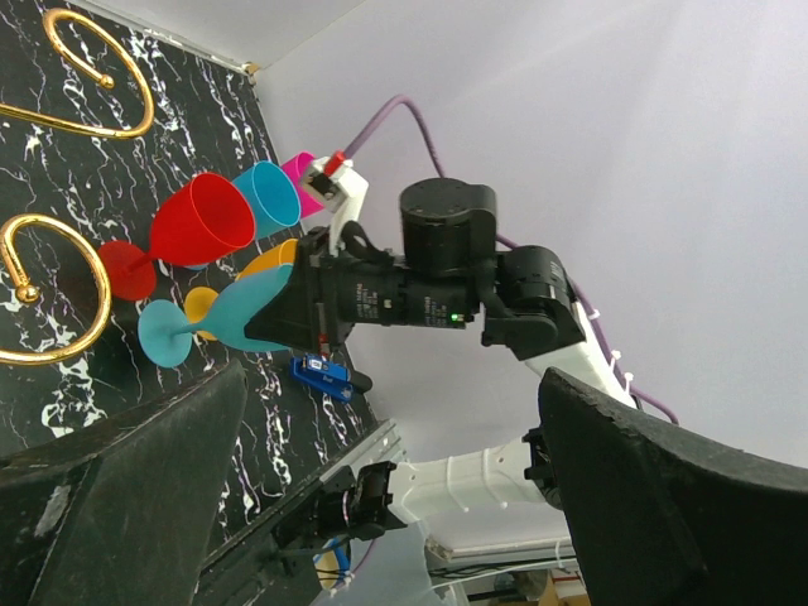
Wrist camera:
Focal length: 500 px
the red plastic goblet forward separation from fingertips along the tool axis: 0.279 meters
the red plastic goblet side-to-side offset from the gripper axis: left by 0.205 meters
